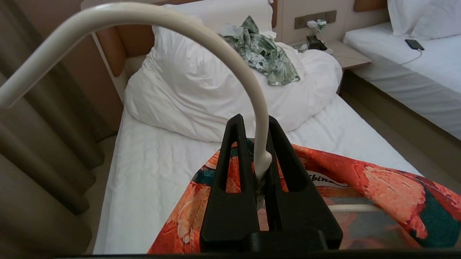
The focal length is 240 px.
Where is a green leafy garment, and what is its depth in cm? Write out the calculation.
Location: (264, 57)
Opposite edges: (235, 26), (289, 82)
Size in pixels = sqrt((289 - 235)^2 + (82 - 26)^2) = 78 px
Actual size ≈ 34.7 cm
Depth = focal length * actual size / size in pixels = 240 * 34.7 / 78 = 106.8 cm
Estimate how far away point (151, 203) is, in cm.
87.4
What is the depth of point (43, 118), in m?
1.478
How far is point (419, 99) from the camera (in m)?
1.441
